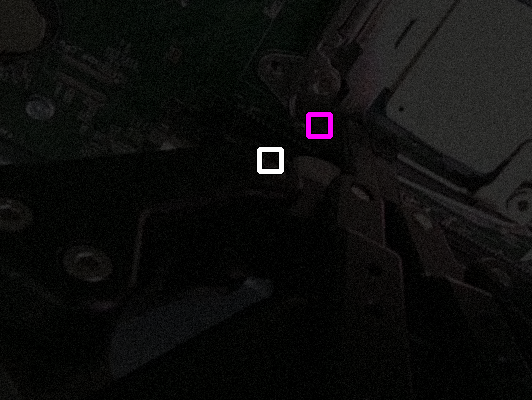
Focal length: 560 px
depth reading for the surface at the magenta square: 15.7 centimetres
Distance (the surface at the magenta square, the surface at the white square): 4.8 centimetres
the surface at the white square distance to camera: 11.3 centimetres
